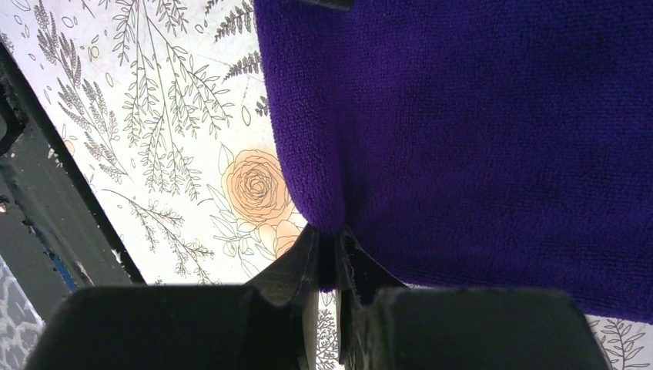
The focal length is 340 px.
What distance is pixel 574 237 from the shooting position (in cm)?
11.0

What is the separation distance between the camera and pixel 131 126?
0.614 feet

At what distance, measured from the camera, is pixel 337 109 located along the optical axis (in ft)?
0.408

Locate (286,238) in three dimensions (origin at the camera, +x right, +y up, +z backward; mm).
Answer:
(-22, -25, -169)

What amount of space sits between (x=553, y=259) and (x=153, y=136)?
19.5 centimetres

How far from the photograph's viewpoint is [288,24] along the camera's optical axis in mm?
118

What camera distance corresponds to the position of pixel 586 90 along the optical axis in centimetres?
10.1

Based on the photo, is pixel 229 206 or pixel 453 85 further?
pixel 229 206

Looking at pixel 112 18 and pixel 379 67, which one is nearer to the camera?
pixel 379 67

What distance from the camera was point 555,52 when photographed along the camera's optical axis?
0.102 metres

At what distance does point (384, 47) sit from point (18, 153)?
0.854 ft

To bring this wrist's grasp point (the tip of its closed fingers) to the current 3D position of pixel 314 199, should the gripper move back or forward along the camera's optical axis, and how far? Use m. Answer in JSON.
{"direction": "back", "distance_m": 0.025}

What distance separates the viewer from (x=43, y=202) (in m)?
0.231

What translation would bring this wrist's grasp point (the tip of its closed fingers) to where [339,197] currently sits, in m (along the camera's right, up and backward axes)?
(0.005, 0.014, 0.022)

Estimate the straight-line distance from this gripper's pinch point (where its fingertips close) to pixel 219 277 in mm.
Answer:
83

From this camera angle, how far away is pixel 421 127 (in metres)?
0.121

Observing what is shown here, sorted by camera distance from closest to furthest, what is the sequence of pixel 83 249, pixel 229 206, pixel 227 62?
pixel 227 62 → pixel 229 206 → pixel 83 249

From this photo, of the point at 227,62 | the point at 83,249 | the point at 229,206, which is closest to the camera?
the point at 227,62

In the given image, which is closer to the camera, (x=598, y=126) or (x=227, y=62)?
(x=598, y=126)

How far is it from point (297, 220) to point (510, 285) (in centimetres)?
9.4

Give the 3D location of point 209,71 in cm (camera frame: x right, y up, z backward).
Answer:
(-5.8, 5.7, -16.1)

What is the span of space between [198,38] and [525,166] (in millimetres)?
151

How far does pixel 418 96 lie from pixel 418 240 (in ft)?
0.181

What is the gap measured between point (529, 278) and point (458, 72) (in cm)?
7.6

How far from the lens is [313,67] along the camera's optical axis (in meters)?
0.120

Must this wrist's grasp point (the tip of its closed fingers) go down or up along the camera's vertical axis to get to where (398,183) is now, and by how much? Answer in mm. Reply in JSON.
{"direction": "up", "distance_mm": 20}

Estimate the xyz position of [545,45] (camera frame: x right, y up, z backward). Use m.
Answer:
(0.067, 0.044, -0.102)
